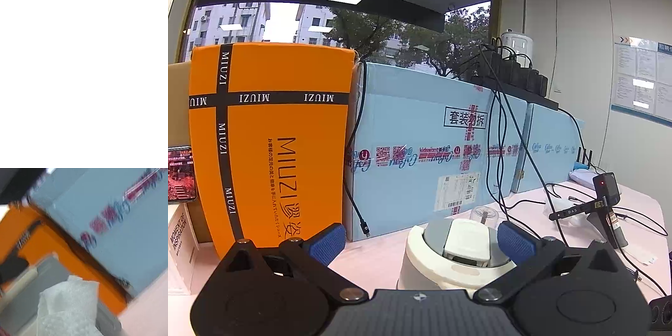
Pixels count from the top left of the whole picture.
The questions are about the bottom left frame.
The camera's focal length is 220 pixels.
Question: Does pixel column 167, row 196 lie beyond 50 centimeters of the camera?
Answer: no

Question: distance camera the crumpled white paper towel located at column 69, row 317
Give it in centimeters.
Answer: Around 11.7 centimeters.

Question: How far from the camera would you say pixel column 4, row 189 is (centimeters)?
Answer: It's roughly 385.0 centimeters from the lens.

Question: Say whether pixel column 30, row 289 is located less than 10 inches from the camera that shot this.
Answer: yes

